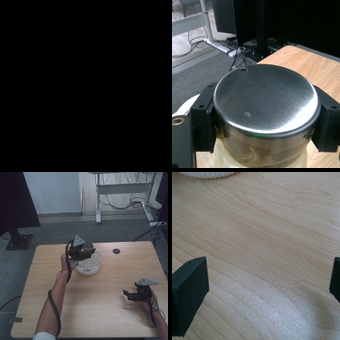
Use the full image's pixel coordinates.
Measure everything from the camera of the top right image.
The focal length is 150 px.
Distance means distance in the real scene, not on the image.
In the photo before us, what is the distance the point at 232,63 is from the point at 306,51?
1.176 metres

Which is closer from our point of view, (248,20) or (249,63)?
(248,20)

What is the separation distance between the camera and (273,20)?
130.2 centimetres

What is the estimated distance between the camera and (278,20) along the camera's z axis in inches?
49.57

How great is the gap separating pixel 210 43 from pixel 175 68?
1.937ft

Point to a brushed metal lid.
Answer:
(266, 98)

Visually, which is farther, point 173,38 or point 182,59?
point 173,38

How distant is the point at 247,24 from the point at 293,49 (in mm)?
1061

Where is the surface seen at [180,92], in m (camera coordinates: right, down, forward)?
(-0.658, 0.077, 1.290)

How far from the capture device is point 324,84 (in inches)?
15.93

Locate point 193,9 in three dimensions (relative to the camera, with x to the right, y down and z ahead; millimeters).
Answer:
(-1153, -1371, 2720)

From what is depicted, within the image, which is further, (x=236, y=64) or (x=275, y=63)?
(x=236, y=64)

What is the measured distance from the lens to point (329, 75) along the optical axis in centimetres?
43.1

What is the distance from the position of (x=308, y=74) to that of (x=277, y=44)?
1.456m

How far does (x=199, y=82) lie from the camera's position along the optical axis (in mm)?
1397

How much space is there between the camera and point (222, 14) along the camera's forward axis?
1799 mm

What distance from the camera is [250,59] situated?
166.7cm

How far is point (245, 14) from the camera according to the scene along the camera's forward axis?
139.8 centimetres
